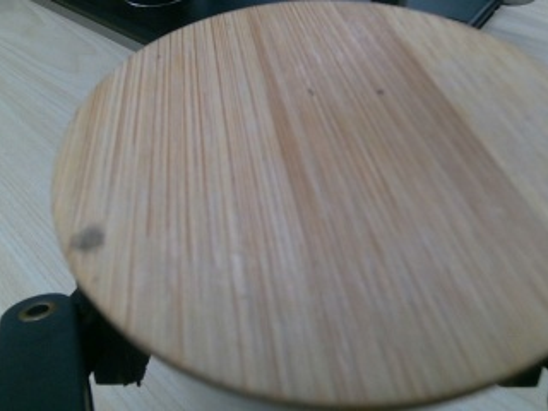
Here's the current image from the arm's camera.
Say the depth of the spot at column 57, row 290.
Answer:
Approximately 15.2 cm
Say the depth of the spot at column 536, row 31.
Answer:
Approximately 26.2 cm
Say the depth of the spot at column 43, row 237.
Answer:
Approximately 16.8 cm
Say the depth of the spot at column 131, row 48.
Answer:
Approximately 26.4 cm
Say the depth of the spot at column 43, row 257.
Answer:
Approximately 16.2 cm
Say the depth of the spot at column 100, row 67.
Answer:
Approximately 25.2 cm
